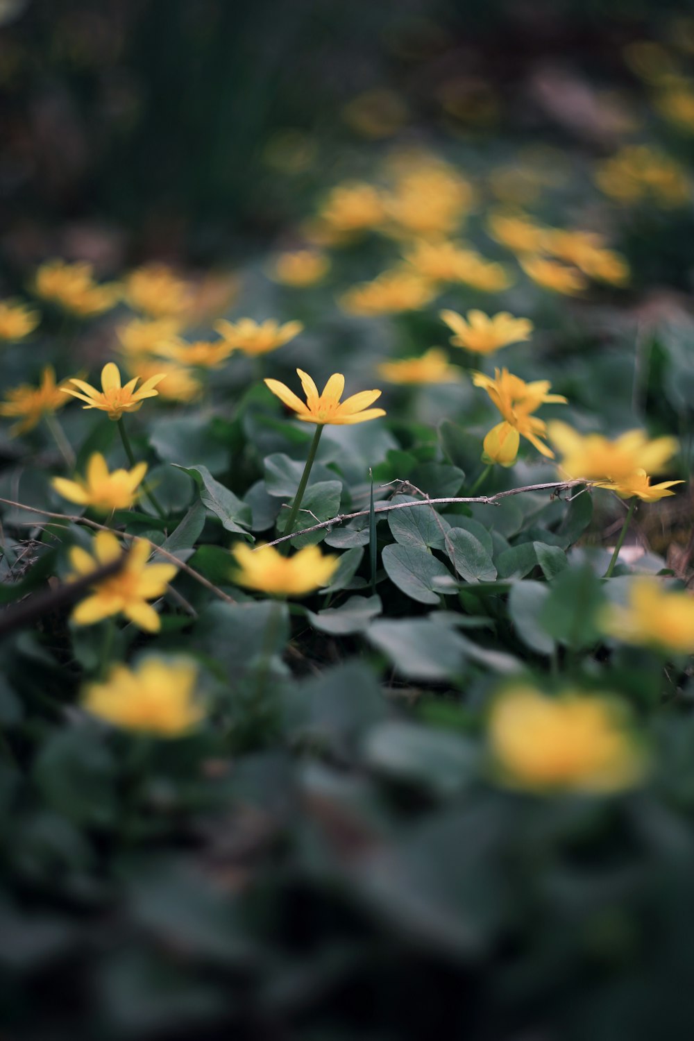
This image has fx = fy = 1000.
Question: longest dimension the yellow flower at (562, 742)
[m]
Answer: approximately 0.026 m

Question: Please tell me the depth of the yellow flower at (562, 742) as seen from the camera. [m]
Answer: approximately 0.163 m

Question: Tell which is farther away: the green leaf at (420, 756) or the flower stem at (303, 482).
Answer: the flower stem

